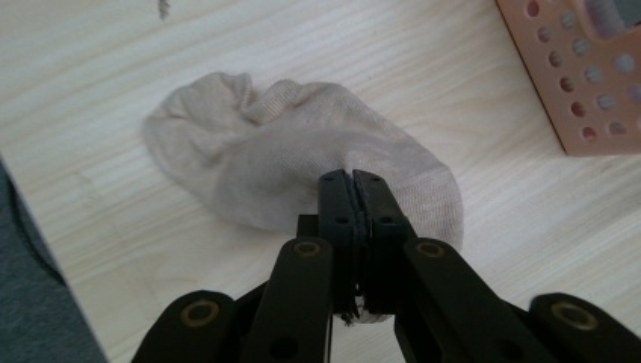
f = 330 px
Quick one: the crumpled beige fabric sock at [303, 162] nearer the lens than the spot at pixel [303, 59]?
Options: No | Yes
Yes
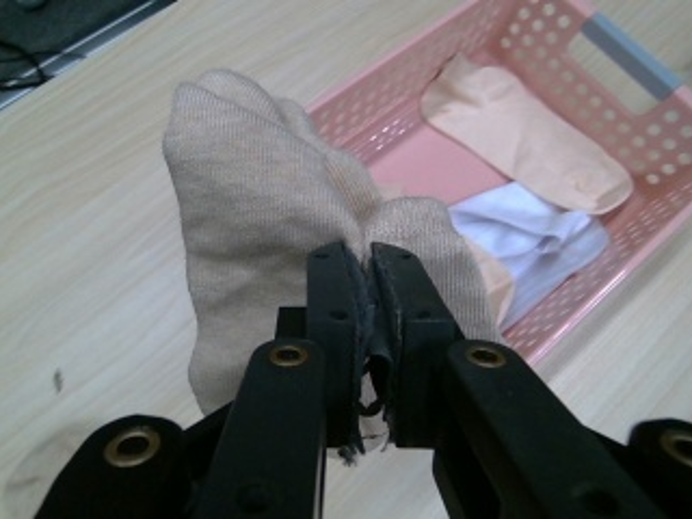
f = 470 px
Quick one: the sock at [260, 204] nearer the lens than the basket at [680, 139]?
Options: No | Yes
Yes
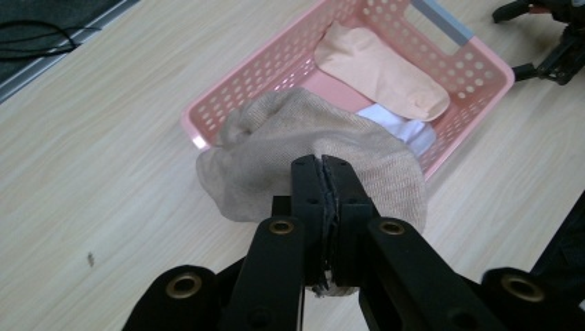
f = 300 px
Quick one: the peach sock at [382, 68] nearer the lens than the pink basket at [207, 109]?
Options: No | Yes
No
